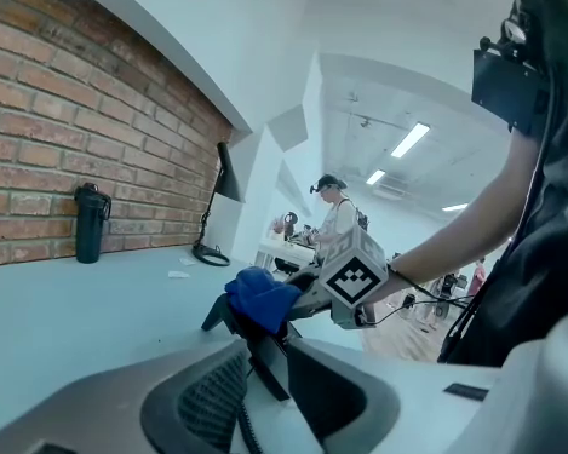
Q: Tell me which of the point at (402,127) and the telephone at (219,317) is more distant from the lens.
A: The point at (402,127)
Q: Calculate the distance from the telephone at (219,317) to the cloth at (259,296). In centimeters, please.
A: 8.7 centimeters
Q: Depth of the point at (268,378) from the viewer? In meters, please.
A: 0.212 meters
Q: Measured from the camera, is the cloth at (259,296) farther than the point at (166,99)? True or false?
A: False
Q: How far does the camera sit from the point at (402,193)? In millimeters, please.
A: 4706 millimeters
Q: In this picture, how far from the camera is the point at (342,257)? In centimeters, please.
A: 22.1 centimeters
